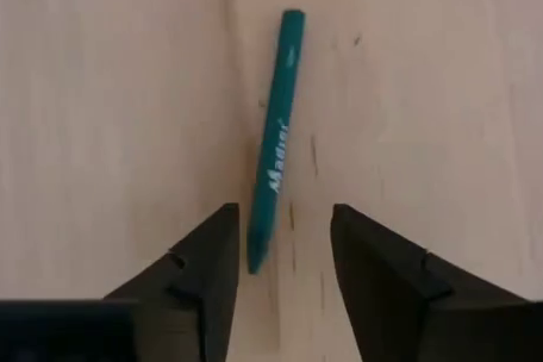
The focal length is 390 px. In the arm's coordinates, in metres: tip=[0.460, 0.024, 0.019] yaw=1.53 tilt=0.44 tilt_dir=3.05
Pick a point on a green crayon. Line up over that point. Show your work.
Green crayon: at (274, 141)
Where the gripper would land: (281, 212)
Gap right in the image ≈ -0.003 m
Gap up in the image ≈ 0.023 m
Image right, in the arm's axes = (cos(yaw), sin(yaw)) = (cos(1.53), sin(1.53)) = (0.041, 0.999)
Image up, in the arm's axes = (-sin(yaw), cos(yaw)) = (-0.999, 0.041)
Move = gap right · image right + gap up · image up = -0.003 · (0.041, 0.999) + 0.023 · (-0.999, 0.041) = (-0.023, -0.002) m
Goal = tip + move = (0.460, 0.024) + (-0.023, -0.002) = (0.437, 0.022) m
Length of the move = √((-0.023)² + (-0.002)²) = 0.023 m
Lined up already (within 0.02 m)? 0.023 ≥ 0.02, so no
